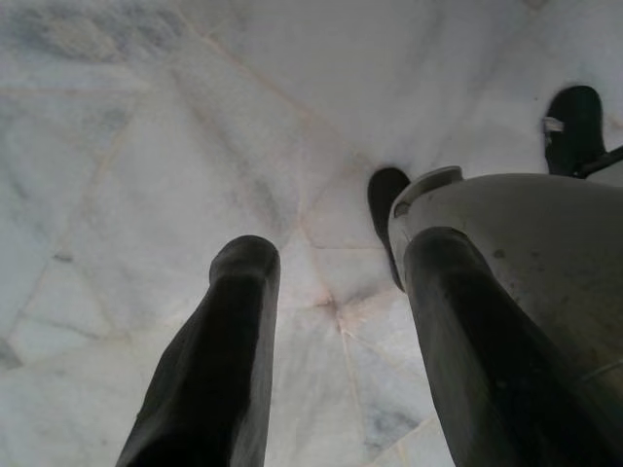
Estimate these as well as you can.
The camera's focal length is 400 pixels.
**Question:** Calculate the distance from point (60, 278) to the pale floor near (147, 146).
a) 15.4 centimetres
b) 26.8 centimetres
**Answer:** b

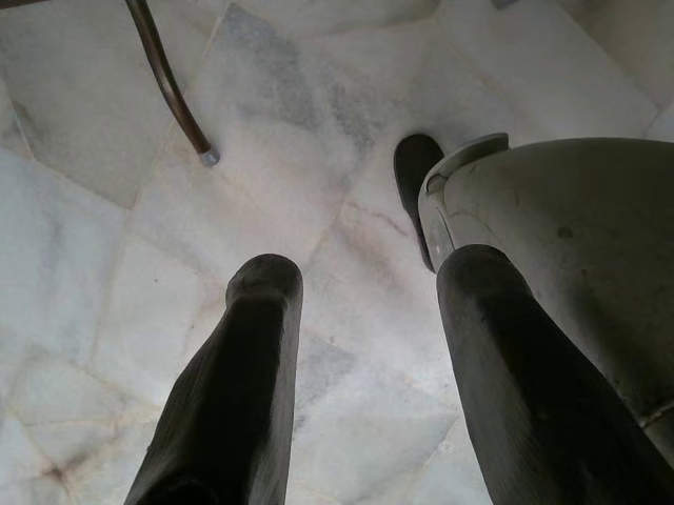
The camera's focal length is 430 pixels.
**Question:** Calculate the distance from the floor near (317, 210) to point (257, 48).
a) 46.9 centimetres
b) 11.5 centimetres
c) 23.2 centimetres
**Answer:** c

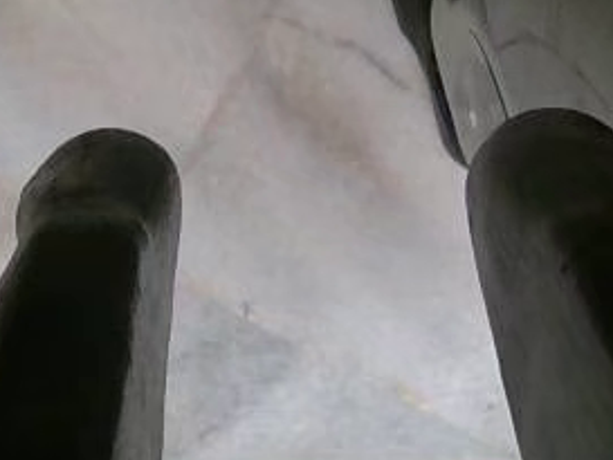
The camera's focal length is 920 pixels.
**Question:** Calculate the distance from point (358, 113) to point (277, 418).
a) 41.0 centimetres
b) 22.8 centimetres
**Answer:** b

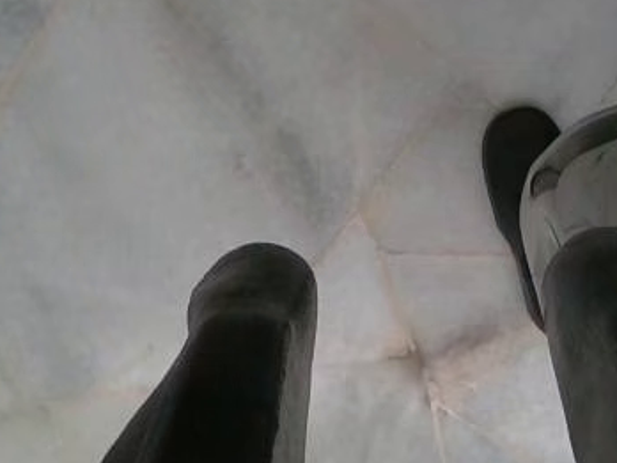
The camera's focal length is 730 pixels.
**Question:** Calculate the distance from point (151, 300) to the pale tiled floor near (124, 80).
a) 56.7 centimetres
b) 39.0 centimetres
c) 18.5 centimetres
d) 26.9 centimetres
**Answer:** c

